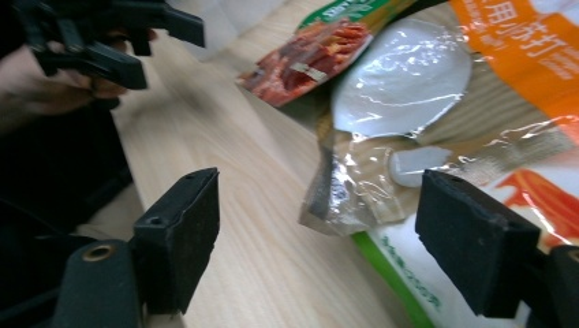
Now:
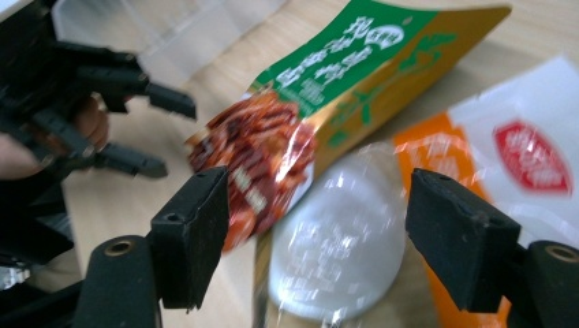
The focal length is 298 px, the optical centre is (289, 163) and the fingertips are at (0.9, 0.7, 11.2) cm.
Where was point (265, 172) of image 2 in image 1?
[322, 56]
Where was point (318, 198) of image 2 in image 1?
[378, 52]
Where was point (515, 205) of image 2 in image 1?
out of view
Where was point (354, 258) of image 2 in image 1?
[426, 70]
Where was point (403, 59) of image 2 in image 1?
out of view
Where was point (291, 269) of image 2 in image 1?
[359, 102]
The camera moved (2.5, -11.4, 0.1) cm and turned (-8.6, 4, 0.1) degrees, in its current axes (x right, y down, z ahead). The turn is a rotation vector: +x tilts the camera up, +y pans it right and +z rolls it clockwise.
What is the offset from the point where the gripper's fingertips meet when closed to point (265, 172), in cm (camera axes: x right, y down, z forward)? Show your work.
Match in image 1: (322, 56)
Lens distortion: small
Corrected for the turn = (322, 56) rotated by (8.6, -4, -0.1) degrees = (302, 3)
Disparity in y = 3 − 172 = -169 px
Pixels from centre = 3 − 163 = -160 px
Depth = (focal length × move down − pixels from centre × move ahead) ÷ disparity = (298 × (-11.4) − (-160) × 0.1) ÷ (-169) = (-3397.2 − (-16)) ÷ (-169) = -3381.2 ÷ (-169) = 20.0 cm
Right of the camera = (x − centre x) × depth ÷ focal length = (265 − 289) × 20.0 ÷ 298 = -1.6 cm
Down from the camera = (y − centre y) × depth ÷ focal length = (172 − 163) × 20.0 ÷ 298 = 0.6 cm
From the fingertips = (right, down, depth) − fingertips = (-1.6, 0.6, 20.0) − (0.9, 0.7, 11.2) = (-2.5, -0.1, 8.8) cm
Is that point where the fingertips would close? no
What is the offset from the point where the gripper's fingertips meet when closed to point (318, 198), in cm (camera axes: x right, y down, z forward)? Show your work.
Match in image 1: (378, 52)
Lens distortion: small
Corrected for the turn = (378, 52) rotated by (8.6, -4, -0.1) degrees = (361, 0)
Disparity in y = 0 − 198 = -198 px
Pixels from centre = 0 − 163 = -163 px
Depth = (focal length × move down − pixels from centre × move ahead) ÷ disparity = (298 × (-11.4) − (-163) × 0.1) ÷ (-198) = (-3397.2 − (-16.3)) ÷ (-198) = -3380.9 ÷ (-198) = 17.1 cm
Right of the camera = (x − centre x) × depth ÷ focal length = (318 − 289) × 17.1 ÷ 298 = 1.7 cm
Down from the camera = (y − centre y) × depth ÷ focal length = (198 − 163) × 17.1 ÷ 298 = 2.0 cm
From the fingertips = (right, down, depth) − fingertips = (1.7, 2.0, 17.1) − (0.9, 0.7, 11.2) = (0.8, 1.3, 5.9) cm
Is that point where the fingertips would close? no
